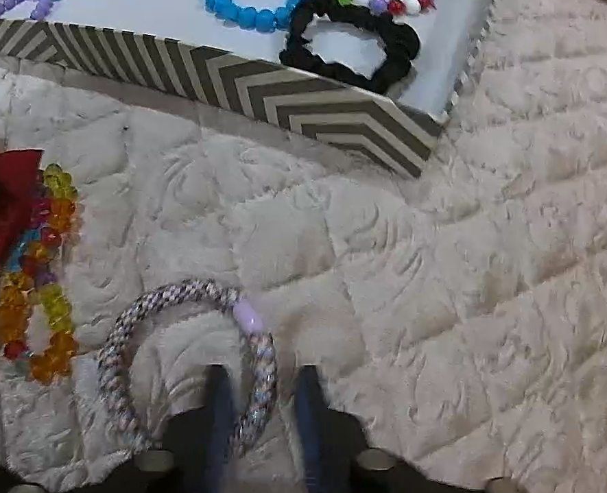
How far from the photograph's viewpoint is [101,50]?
0.16 meters

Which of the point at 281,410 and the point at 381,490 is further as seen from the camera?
the point at 281,410

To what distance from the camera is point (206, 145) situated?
164mm

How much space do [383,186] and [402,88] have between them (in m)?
0.05

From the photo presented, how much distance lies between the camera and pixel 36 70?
18.9 centimetres

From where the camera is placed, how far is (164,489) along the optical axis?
69mm

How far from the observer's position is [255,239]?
0.480 feet

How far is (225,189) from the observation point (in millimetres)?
155

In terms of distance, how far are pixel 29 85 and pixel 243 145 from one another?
0.440 ft

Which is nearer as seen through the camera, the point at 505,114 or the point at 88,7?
the point at 505,114

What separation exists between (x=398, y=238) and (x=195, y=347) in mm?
79

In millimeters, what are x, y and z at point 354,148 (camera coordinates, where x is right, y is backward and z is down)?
(20, -156, -37)

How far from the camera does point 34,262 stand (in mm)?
126

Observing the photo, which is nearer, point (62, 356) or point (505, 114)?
point (62, 356)

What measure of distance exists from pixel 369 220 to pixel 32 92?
0.18 m

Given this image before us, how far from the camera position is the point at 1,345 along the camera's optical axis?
0.12m

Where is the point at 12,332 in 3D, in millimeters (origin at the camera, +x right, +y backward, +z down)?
(-100, -119, 29)

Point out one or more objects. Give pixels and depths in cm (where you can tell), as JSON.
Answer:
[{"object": "chevron tray", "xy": [222, 79], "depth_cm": 14.8}, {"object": "black scrunchie", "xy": [350, 42], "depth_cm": 18.5}, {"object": "braided lilac bracelet", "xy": [181, 354]}]
